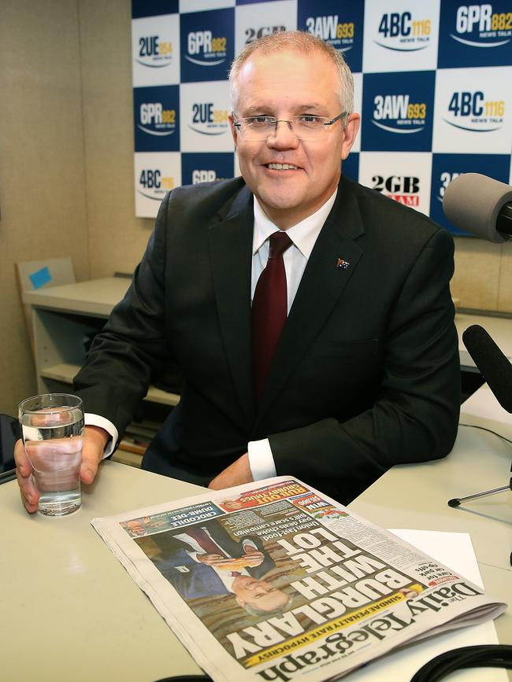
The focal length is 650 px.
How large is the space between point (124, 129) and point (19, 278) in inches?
33.1

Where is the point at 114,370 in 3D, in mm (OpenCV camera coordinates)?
(-286, 59, 1317)

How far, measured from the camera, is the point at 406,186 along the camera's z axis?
2.37m

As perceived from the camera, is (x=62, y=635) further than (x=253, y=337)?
No

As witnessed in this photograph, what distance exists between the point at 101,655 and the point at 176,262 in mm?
944

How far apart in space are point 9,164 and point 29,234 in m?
0.31

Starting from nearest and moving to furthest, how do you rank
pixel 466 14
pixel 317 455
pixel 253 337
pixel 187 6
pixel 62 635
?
pixel 62 635, pixel 317 455, pixel 253 337, pixel 466 14, pixel 187 6

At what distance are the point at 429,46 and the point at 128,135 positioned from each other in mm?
1414

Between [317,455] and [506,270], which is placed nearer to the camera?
[317,455]

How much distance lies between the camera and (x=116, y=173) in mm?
3074

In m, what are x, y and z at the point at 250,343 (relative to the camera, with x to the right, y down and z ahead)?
(-0.01, 0.00, 1.33)

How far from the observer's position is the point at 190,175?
2.83 m

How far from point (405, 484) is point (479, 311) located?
1.44 metres

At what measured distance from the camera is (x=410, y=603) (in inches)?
26.2

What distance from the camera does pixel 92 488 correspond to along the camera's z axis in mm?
962

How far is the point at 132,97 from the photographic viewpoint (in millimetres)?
2945

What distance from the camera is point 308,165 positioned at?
129 cm

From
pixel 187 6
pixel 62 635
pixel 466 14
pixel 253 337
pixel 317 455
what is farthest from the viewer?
pixel 187 6

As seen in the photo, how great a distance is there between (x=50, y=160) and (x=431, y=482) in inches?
99.1

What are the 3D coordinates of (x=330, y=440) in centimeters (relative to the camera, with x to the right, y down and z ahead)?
(13, 18, 117)

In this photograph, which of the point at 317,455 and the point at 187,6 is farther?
the point at 187,6

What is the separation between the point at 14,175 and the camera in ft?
9.23

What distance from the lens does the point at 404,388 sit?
121 cm
